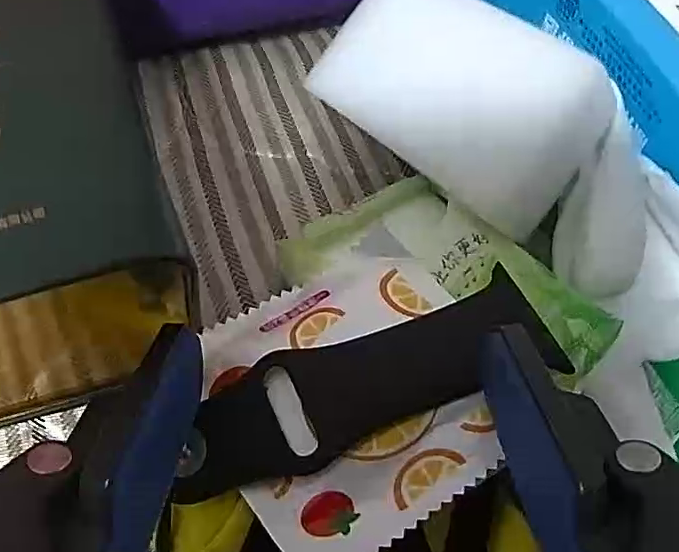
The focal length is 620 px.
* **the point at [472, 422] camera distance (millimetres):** 116
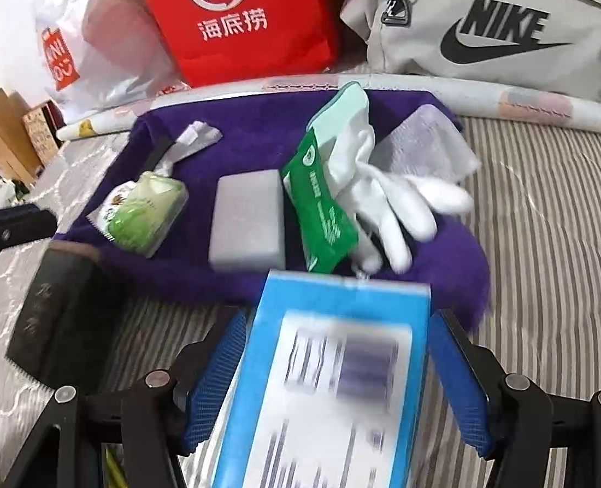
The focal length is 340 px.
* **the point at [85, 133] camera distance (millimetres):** 450
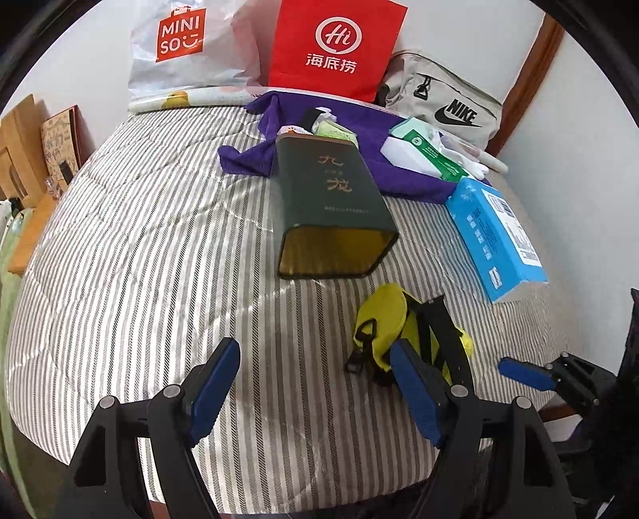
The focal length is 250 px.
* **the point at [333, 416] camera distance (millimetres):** 147
